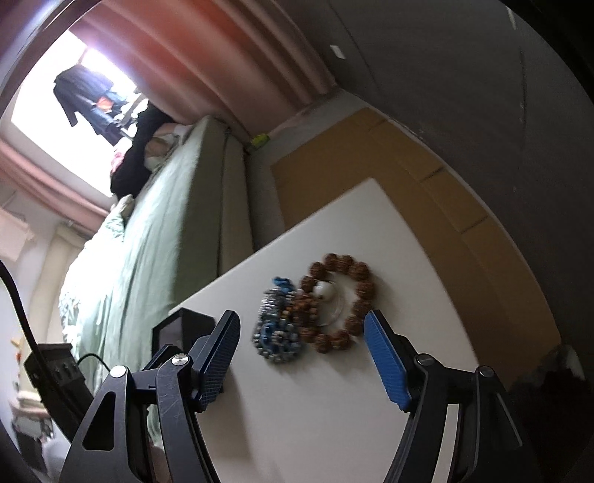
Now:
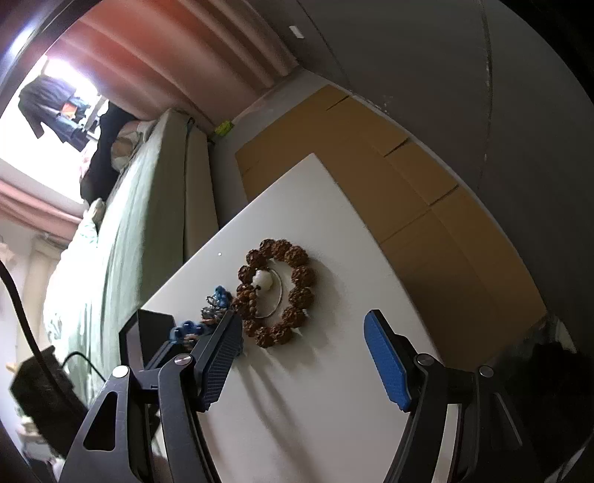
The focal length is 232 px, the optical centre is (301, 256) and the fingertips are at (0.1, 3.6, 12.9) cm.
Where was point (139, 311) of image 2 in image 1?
[182, 309]
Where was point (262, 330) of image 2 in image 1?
[323, 337]
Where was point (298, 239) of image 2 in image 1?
[360, 255]
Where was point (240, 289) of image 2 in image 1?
[302, 297]
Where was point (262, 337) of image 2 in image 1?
[323, 344]
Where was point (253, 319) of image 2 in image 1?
[313, 326]
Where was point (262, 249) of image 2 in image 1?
[328, 262]
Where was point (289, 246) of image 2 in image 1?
[353, 261]
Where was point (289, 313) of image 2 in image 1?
[353, 321]
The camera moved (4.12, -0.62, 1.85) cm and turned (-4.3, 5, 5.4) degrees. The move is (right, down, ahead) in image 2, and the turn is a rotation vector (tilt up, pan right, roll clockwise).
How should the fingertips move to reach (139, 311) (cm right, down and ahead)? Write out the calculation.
Same point in image 1: (182, 309)
Lens distortion: too large to triangulate
Depth ≈ 24.7 cm
Right of the camera ≈ -21.6 cm
Down from the camera ≈ 7.4 cm
Offset = (right, down, depth) - fingertips = (-21.6, 7.4, 24.7) - (0.1, 3.6, 12.9) = (-21.7, 3.8, 11.8) cm
Is that point where the fingertips would close? no
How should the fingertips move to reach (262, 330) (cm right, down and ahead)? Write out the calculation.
Same point in image 1: (323, 337)
Lens distortion: small
With the camera's turn undone = (323, 337) rotated by (4.3, -5, -5.4) degrees = (309, 316)
Parallax in x = 309 - 262 = 47 px
Pixels from centre = 309 - 301 = 8 px
Depth = (focal length × move right - pixels from centre × move ahead) / parallax = (232 × 4.12 - 8 × 1.85) / 47 = (955.84 - 14.8) / 47 = 941.04 / 47 = 20.0 cm
Right of the camera ≈ -3.5 cm
Down from the camera ≈ 6.7 cm
Offset = (right, down, depth) - fingertips = (-3.5, 6.7, 20.0) - (0.1, 3.6, 12.9) = (-3.6, 3.1, 7.1) cm
Is that point where the fingertips would close? no
